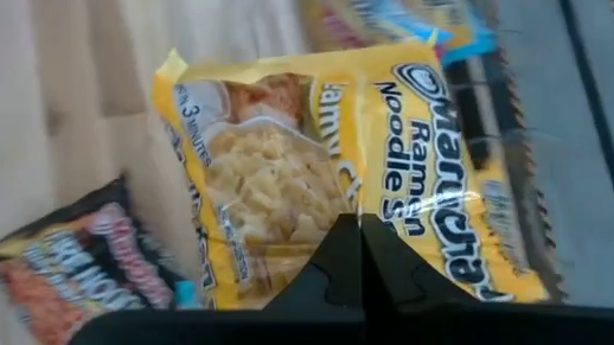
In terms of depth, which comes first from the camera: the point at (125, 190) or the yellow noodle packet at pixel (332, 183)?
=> The yellow noodle packet at pixel (332, 183) is nearer.
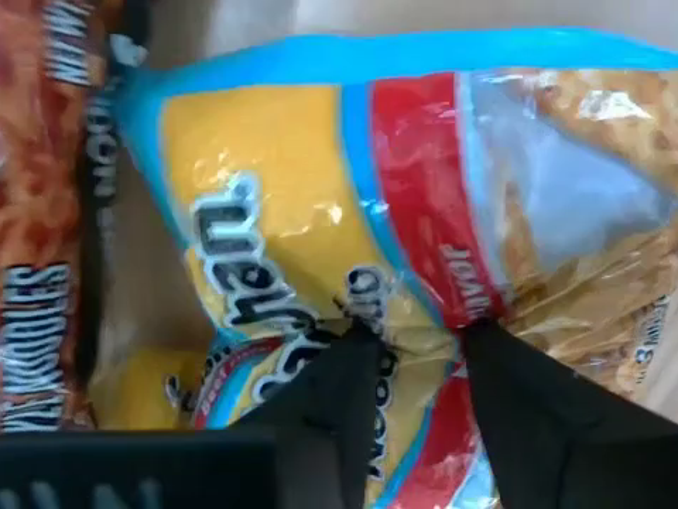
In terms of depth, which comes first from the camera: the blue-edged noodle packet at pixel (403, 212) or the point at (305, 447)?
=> The point at (305, 447) is nearer.
